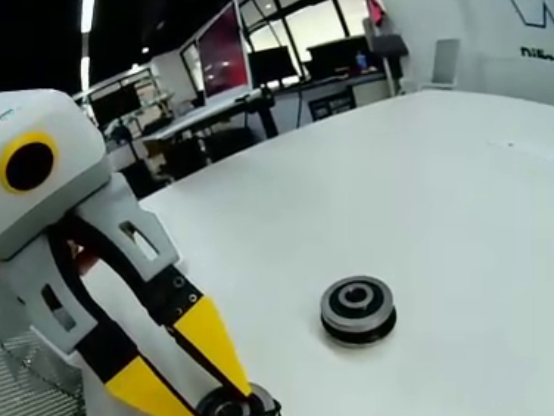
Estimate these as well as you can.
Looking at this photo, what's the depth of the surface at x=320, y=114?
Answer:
220.9 cm.
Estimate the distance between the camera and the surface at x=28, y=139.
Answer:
9.2 cm.
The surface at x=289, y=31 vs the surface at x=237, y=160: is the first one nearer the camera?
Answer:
No.
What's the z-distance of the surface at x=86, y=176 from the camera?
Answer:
12.7 cm.
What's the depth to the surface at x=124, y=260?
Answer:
13.2 cm.
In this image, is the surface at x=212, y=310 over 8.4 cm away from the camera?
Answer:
Yes.
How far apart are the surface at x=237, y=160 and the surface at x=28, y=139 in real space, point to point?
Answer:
53.1 cm.
